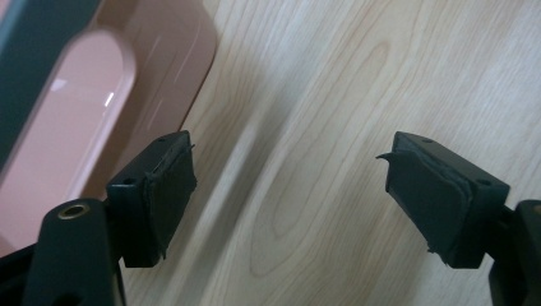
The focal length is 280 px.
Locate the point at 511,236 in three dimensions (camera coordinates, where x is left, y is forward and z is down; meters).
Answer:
(-0.054, 0.062, 0.019)

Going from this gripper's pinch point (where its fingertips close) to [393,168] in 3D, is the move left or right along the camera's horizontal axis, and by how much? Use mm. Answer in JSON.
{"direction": "right", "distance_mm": 34}

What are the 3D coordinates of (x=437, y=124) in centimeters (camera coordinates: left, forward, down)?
(-7.2, 11.9, -1.3)

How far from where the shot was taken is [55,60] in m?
0.07

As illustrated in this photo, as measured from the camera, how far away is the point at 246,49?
0.15 meters

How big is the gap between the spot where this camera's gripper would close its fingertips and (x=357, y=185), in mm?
35

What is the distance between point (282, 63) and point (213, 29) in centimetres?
4.3

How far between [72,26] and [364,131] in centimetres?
11.2

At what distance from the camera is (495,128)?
0.11 metres

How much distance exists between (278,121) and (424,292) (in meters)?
0.10

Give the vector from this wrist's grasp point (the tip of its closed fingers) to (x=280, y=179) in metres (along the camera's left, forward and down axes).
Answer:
(0.005, 0.022, 0.011)

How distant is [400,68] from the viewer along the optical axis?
4.94 inches

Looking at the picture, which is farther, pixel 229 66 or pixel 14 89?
pixel 229 66

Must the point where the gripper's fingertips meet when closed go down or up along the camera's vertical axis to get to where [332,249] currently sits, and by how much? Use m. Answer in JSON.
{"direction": "down", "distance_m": 0.041}

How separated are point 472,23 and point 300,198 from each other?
0.11 m

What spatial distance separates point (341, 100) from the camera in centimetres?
13.1

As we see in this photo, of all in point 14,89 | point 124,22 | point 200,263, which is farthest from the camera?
point 200,263

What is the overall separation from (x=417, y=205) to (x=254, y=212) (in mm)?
74

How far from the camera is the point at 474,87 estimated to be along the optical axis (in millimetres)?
117

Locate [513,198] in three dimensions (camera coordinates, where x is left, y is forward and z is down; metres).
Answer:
(-0.097, 0.109, 0.018)

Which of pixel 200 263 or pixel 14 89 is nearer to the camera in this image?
pixel 14 89

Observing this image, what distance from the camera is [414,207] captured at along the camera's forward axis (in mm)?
87

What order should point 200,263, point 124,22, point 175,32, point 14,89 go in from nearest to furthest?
point 14,89 < point 124,22 < point 175,32 < point 200,263

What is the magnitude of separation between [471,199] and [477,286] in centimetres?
6.9

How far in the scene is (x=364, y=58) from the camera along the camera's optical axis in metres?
0.13

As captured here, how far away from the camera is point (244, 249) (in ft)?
0.44

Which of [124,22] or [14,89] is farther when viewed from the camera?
[124,22]
